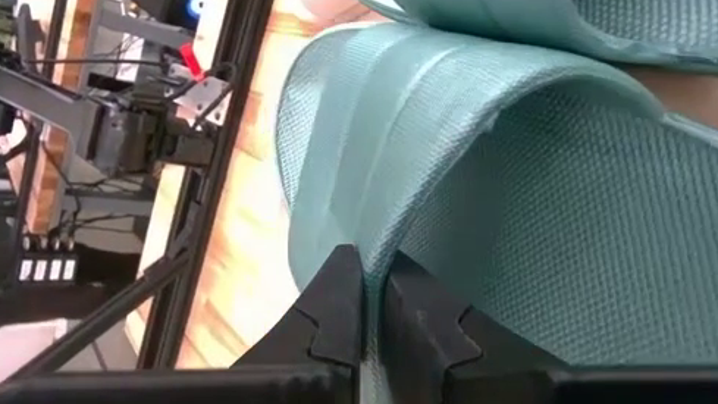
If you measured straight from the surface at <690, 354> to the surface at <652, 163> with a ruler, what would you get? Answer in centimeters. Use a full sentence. As the crow flies, the surface at <690, 354> to the surface at <652, 163> is 4.7 cm.
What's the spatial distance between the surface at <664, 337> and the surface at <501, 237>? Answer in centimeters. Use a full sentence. The real-world distance between the surface at <664, 337> and the surface at <501, 237> is approximately 4.5 cm.
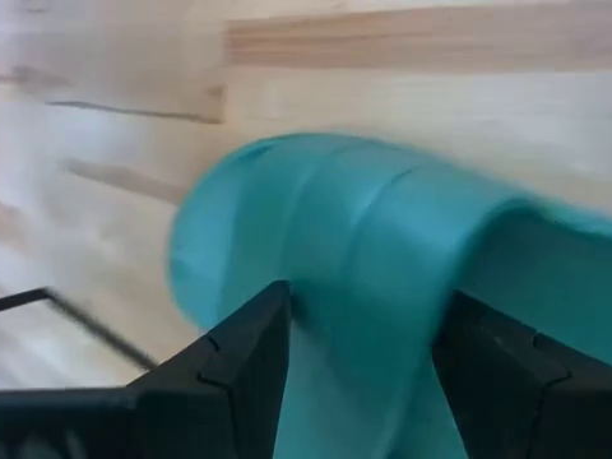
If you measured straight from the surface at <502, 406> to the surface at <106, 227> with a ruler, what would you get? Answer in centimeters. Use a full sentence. As the crow flies, the surface at <502, 406> to the surface at <106, 227> is 25.8 cm.
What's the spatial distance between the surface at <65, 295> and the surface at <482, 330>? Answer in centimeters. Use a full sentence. The real-world distance between the surface at <65, 295> and the surface at <482, 330> is approximately 33.4 cm.
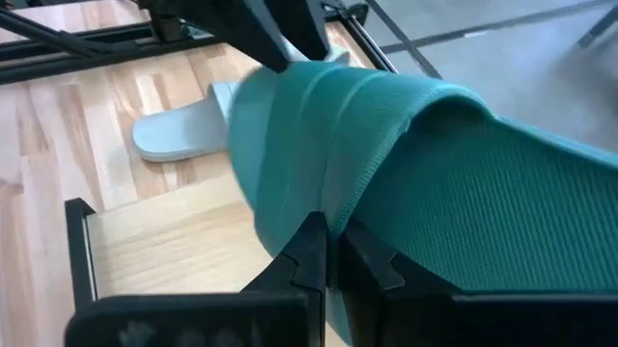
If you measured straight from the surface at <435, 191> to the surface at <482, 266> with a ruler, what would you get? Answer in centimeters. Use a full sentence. As the crow flies, the surface at <435, 191> to the surface at <482, 266> is 3.5 cm.
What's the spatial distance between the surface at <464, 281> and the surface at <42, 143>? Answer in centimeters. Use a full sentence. The real-world distance between the surface at <464, 281> and the surface at <42, 143> is approximately 58.1 cm.
